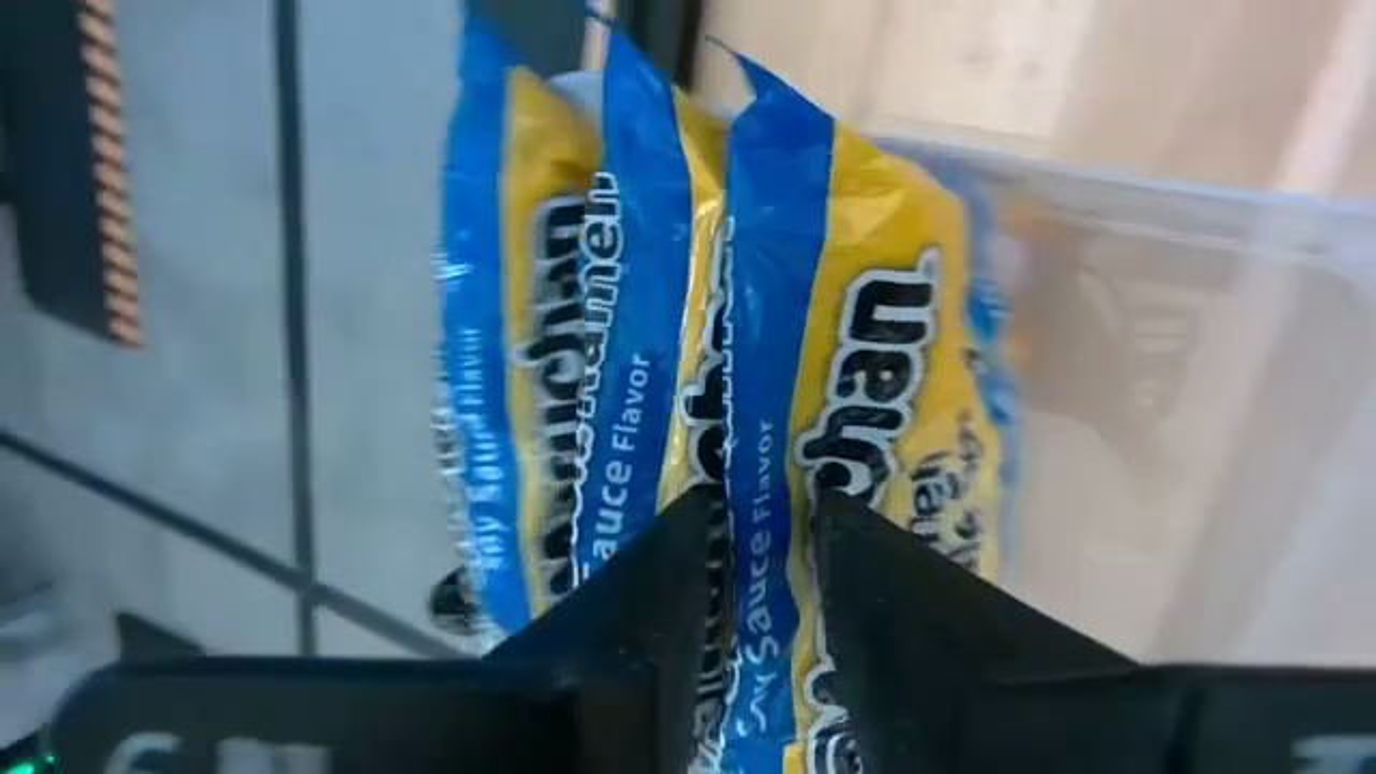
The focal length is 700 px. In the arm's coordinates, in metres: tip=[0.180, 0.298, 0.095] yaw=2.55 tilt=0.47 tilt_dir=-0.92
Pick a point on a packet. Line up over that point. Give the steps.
Packet: pixel (523, 151)
Going straight down, the gripper lands at: (758, 515)
Error right in the image: about -0.050 m
Error up in the image: about 0.059 m
Image right, in the arm's axes = (cos(yaw), sin(yaw)) = (cos(2.55), sin(2.55)) = (-0.830, 0.558)
Image up, in the arm's axes = (-sin(yaw), cos(yaw)) = (-0.558, -0.830)
Move = error right * image right + error up * image up = -0.050 * (-0.830, 0.558) + 0.059 * (-0.558, -0.830) = (0.009, -0.077) m
New position = tip + move = (0.180, 0.298) + (0.009, -0.077) = (0.189, 0.221) m
Distance to move = sqrt(0.009^2 + (-0.077)^2) = 0.078 m
Already lined up (within 0.02 m)? 0.078 >= 0.02, so no
